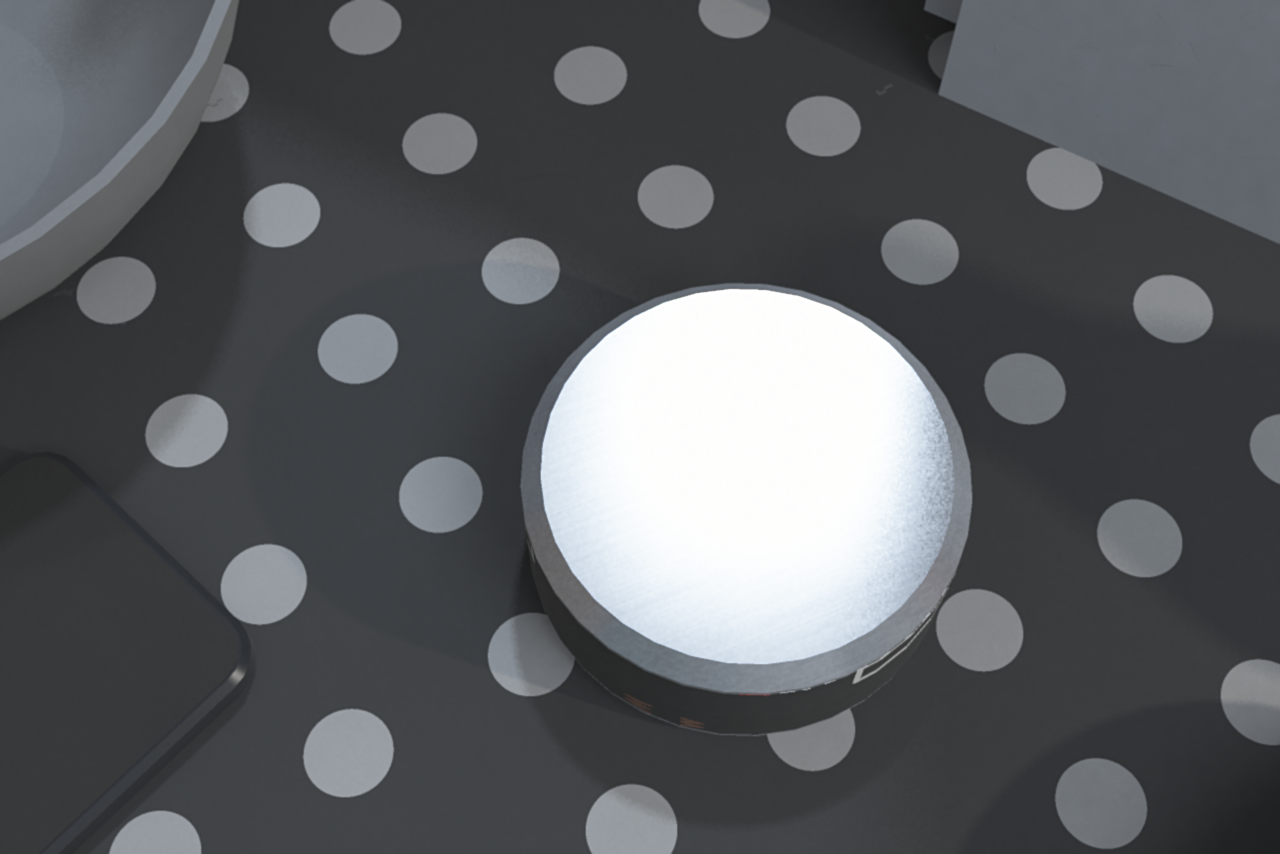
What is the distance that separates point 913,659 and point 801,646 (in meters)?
0.044

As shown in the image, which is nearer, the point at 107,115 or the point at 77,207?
the point at 77,207

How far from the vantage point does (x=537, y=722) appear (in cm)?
32.0

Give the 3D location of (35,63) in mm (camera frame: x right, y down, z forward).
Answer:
(-143, -86, 387)

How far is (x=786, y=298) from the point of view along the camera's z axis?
1.058ft

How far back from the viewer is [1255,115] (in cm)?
34.2

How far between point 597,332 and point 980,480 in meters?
0.087

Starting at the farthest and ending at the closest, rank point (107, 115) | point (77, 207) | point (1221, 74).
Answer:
point (107, 115), point (1221, 74), point (77, 207)

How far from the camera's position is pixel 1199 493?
0.342 meters

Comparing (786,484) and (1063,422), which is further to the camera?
(1063,422)

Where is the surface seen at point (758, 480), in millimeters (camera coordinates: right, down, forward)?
(22, 10, 305)

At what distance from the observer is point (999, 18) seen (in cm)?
35.8

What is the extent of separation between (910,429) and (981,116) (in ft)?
0.360

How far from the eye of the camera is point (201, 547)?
13.25 inches

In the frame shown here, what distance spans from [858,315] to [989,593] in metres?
0.063

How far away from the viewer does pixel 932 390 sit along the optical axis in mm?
315

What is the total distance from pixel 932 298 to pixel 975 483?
0.045 meters

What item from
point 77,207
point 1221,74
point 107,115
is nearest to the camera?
point 77,207

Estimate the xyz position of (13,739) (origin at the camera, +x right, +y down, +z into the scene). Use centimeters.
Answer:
(-11.8, 5.9, 31.0)

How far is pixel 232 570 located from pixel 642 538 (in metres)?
0.091

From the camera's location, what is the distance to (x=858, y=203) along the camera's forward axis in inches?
14.75

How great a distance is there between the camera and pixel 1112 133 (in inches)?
14.52
